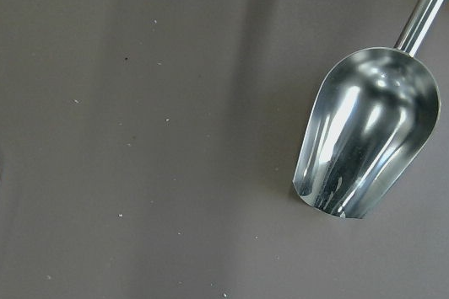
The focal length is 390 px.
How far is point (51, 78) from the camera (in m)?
0.358
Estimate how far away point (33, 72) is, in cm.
35.9
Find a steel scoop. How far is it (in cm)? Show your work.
Location: (375, 114)
Edge pixels: (347, 56), (440, 103)
Span in pixels = √((440 − 347)² + (103 − 56)²) = 104 px
Real span ≈ 8.2 cm
Distance from the camera = focal length × real span / span in pixels = 390 × 8.2 / 104 = 30.7 cm
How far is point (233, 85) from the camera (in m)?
0.356
